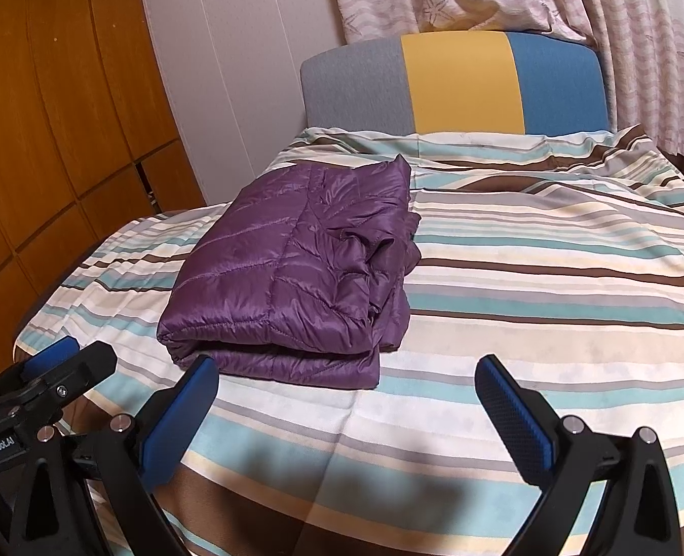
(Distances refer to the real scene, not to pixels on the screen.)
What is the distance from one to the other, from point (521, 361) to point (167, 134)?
186.7 cm

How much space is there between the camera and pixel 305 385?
10.50 inches

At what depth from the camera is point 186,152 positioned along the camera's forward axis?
158.5 centimetres

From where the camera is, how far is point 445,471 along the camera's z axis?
0.588 ft

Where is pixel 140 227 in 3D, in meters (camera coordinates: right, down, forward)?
(-0.550, -0.134, 0.716)

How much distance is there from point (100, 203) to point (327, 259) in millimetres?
1393

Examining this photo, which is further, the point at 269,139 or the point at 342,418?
the point at 269,139

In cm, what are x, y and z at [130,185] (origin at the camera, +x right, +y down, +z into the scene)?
(-104.7, -44.9, 123.8)

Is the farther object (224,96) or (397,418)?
(224,96)

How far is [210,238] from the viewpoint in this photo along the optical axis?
32.8 cm

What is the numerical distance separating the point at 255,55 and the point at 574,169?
1.389 metres

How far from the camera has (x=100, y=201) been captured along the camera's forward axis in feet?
3.540

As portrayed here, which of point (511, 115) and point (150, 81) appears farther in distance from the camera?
point (150, 81)

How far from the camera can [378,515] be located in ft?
0.533

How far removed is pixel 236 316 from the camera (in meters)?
0.236

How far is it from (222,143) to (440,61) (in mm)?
1200

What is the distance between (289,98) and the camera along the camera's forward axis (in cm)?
126.8

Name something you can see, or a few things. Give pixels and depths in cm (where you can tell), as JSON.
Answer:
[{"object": "wooden wardrobe", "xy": [41, 136]}, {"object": "headboard", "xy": [457, 80], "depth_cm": 81.3}]
